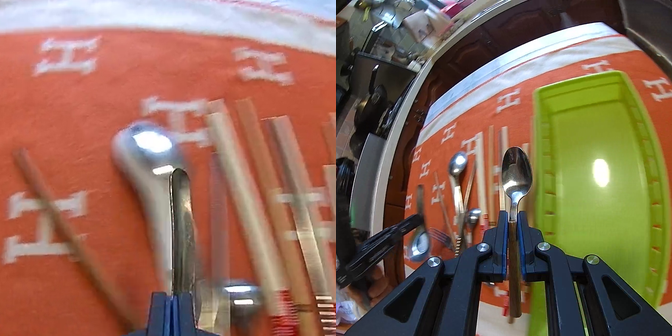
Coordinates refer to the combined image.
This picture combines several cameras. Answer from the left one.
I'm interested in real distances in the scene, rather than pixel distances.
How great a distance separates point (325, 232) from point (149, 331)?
18.9cm

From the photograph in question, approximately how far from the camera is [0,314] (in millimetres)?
171

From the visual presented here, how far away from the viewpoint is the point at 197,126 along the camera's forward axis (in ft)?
0.862

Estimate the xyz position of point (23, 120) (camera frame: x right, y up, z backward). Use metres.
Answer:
(-0.103, 0.036, -0.239)

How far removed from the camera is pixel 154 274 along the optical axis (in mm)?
201

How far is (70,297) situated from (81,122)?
0.122 metres

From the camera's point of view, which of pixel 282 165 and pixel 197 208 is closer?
pixel 197 208

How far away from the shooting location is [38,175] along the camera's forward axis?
0.219 metres

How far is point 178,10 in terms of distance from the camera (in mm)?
339

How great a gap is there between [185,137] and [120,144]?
0.162ft

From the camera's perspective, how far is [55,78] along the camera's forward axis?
0.865 feet

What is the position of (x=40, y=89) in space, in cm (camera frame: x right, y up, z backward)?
(-9.7, 6.2, -25.6)

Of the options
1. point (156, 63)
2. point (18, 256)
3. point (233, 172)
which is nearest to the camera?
point (18, 256)

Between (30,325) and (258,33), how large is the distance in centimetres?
33.1

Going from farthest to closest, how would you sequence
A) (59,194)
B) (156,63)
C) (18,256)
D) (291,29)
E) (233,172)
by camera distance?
(291,29)
(156,63)
(233,172)
(59,194)
(18,256)

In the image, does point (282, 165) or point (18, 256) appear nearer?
point (18, 256)

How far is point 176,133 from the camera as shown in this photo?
0.256m

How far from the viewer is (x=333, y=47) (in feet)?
1.204

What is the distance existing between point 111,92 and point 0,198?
0.114 meters

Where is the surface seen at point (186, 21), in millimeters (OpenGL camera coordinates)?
(18, 145, -330)

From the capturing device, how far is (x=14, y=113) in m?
0.241

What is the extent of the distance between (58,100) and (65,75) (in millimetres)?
26

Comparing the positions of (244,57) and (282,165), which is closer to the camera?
(282,165)
